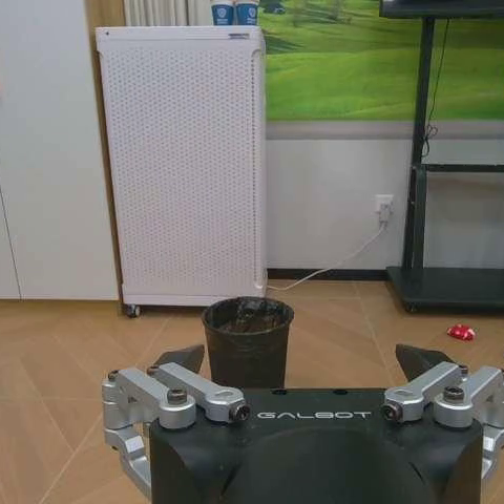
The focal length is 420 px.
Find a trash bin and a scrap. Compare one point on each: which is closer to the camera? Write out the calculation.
Trash bin: pixel (248, 342), depth ≈ 98.3 cm
Scrap: pixel (461, 332), depth ≈ 150.5 cm
Comparison: 98.3 < 150.5
Closer to the camera: trash bin
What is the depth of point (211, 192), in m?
1.526
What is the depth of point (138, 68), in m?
1.414
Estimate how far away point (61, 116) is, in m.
1.462
